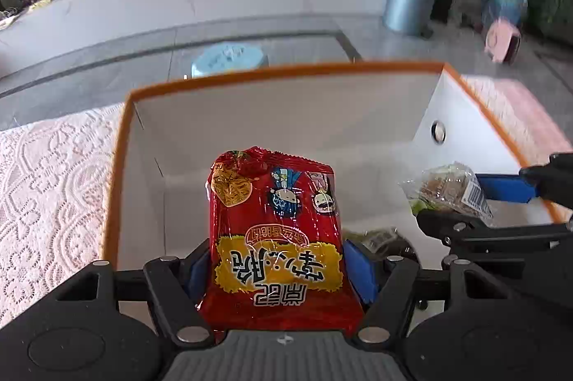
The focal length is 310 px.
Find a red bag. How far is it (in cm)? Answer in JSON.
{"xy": [277, 275], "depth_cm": 12.7}
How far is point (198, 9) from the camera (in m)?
1.323
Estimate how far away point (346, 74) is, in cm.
25.3
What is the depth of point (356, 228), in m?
0.279
